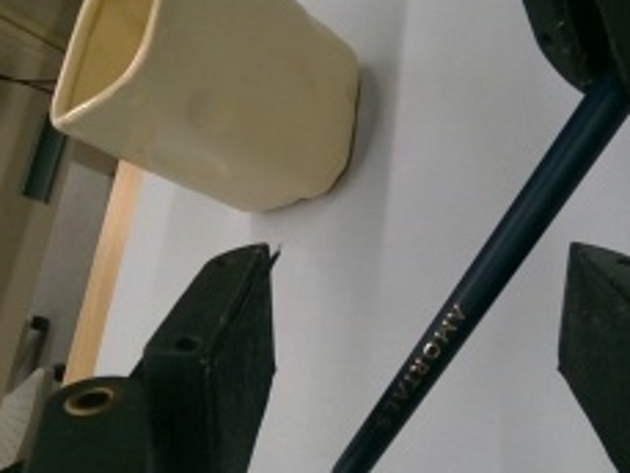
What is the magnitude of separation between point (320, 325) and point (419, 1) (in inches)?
6.29

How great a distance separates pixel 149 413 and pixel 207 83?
0.171 metres

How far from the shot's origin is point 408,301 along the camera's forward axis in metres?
0.234

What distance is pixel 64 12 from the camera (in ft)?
4.388

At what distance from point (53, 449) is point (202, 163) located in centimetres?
20.2

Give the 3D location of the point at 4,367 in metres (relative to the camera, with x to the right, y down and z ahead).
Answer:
(-0.677, 0.287, 1.344)

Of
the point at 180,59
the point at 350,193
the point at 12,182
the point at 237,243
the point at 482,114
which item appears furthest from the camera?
the point at 12,182

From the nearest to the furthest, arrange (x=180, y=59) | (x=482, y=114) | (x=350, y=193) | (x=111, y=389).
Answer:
(x=111, y=389), (x=180, y=59), (x=482, y=114), (x=350, y=193)

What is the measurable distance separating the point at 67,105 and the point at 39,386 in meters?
1.655

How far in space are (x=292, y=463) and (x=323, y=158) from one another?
0.436 feet

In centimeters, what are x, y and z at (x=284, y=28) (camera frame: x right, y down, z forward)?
(-1.2, -8.7, 25.4)

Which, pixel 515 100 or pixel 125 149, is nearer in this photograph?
pixel 515 100

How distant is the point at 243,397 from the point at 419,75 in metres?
0.213

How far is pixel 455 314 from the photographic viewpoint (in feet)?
0.338

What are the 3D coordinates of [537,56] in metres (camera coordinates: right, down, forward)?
(0.086, -0.069, 0.225)

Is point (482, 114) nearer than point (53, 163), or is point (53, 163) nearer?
point (482, 114)

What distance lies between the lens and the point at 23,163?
4.760 feet

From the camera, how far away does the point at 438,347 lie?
4.13 inches

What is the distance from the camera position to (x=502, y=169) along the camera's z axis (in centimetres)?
22.1

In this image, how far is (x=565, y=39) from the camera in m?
0.099

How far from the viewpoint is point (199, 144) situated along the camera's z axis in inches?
9.57

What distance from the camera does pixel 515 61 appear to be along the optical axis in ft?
0.760

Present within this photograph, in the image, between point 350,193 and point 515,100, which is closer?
point 515,100
